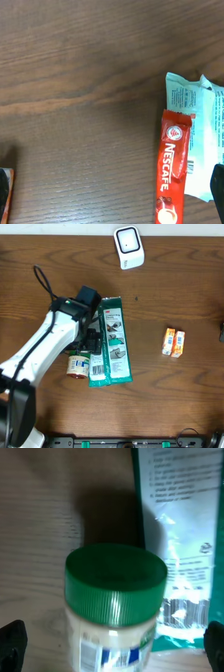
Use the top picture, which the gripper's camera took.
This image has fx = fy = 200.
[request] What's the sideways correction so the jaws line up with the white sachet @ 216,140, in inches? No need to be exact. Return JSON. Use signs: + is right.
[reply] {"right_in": 4}
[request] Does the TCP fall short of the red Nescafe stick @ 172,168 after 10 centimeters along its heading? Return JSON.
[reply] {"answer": false}
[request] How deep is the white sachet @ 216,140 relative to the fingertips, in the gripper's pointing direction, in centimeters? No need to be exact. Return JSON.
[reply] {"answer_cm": 10}
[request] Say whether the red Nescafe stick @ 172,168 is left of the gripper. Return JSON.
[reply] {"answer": false}
